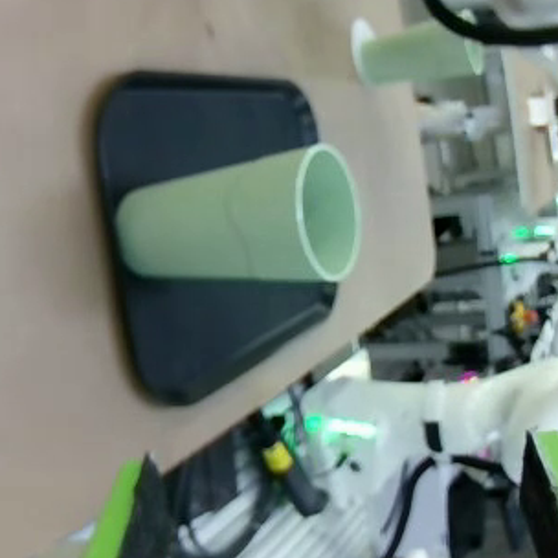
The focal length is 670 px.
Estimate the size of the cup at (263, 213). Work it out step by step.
Actual size: about 17.2 cm
Opposite edges: (116, 213), (358, 213)
Size in the image = 358 - 116 = 242 px
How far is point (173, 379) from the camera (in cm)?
51.3
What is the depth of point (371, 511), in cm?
116.5
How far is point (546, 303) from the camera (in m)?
2.547
